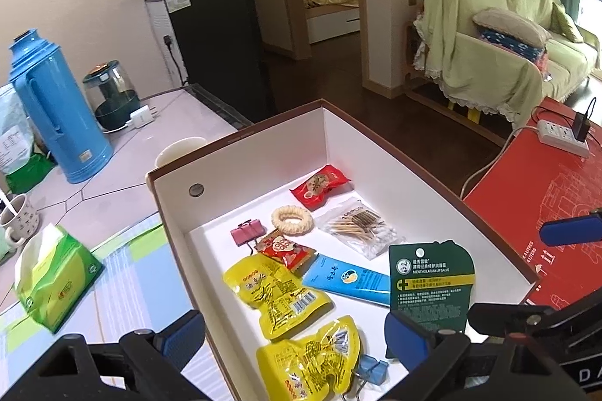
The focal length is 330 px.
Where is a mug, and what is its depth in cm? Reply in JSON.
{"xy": [19, 216], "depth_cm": 46.3}
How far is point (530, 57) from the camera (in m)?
1.225
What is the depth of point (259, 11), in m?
2.497
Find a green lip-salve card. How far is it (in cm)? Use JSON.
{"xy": [432, 283], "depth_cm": 28.0}
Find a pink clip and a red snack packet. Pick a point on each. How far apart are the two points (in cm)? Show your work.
Pink clip: at (249, 231), depth ≈ 41.0 cm
Red snack packet: at (321, 185), depth ≈ 43.4 cm
Offset across the image ≈ 11.2 cm
Depth offset = 43.4 - 41.0 = 2.4 cm
Straight-line distance = √(offset across the image² + depth offset²) = √(11.2² + 2.4²) = 11.5 cm
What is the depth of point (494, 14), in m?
1.253
